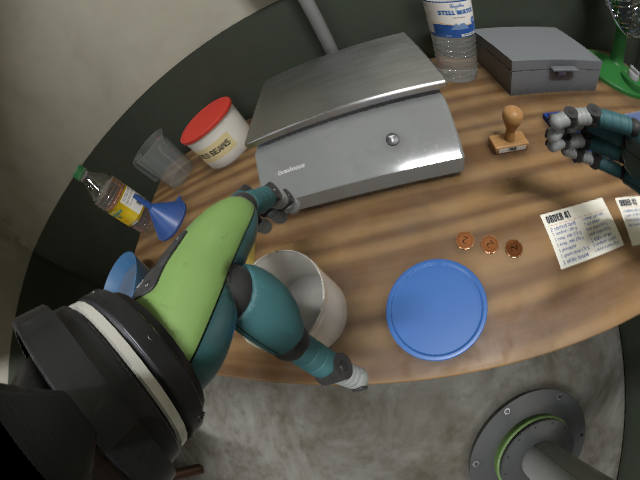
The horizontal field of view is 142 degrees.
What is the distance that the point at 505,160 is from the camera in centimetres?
29.6

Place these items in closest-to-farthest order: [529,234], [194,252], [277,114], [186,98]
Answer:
[194,252], [529,234], [277,114], [186,98]

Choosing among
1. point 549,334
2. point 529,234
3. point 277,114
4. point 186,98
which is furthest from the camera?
point 186,98

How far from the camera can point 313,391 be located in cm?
105.9

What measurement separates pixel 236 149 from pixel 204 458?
66.87 inches

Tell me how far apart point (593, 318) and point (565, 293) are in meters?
0.053

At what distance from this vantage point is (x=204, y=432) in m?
1.146

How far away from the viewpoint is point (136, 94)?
1.694 ft

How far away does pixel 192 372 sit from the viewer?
0.063 m

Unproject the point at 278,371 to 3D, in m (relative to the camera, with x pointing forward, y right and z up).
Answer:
(0.304, -0.054, -0.171)

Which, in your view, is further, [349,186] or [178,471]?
[178,471]

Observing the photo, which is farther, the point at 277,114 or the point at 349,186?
the point at 277,114

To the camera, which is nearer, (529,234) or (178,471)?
(529,234)

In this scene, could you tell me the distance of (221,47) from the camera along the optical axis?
450mm

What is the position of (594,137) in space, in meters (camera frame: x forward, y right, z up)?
(0.128, 0.257, 0.096)

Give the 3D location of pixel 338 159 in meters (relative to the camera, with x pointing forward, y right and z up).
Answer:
(0.342, 0.025, 0.110)

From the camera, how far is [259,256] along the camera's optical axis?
40.2cm

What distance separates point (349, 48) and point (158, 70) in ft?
1.574

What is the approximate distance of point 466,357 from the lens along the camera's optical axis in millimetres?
225

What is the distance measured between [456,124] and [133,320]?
46.3 cm

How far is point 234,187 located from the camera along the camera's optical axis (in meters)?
0.516

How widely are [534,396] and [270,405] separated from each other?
120.5 centimetres

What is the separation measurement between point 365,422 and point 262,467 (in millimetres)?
627
